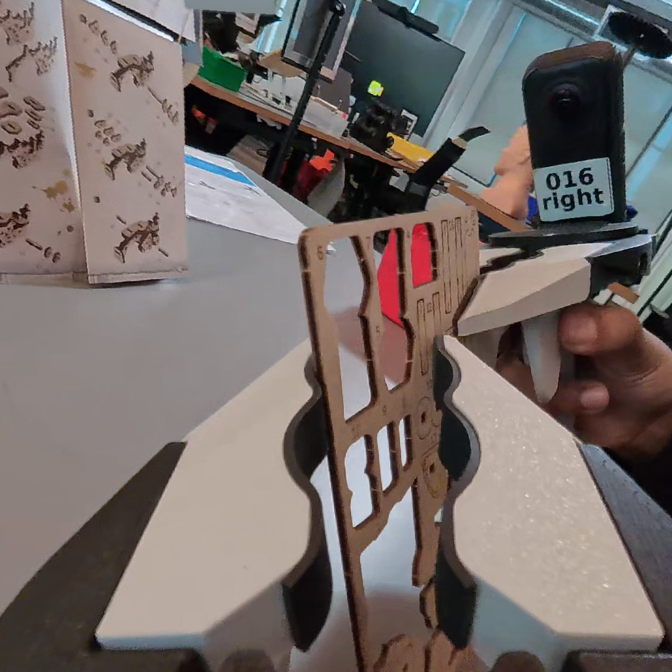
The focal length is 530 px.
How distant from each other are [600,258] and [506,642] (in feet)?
0.539

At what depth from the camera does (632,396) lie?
244mm

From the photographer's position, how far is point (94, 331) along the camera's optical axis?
333mm

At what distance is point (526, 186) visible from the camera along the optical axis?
189.7 centimetres

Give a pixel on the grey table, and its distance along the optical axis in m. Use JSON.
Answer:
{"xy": [36, 369], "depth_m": 0.281}

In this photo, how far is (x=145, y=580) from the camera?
0.229 feet

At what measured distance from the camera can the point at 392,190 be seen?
12.944ft

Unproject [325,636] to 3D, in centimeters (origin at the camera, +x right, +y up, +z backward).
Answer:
(-0.3, -12.4, -20.6)

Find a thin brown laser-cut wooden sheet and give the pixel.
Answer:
(385, 443)

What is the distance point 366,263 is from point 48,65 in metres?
0.289

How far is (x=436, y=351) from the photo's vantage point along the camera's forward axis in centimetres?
12.3

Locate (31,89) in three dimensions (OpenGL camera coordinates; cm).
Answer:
(-16.2, 13.2, -32.3)

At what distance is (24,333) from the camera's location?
0.992ft

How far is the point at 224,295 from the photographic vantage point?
0.460m
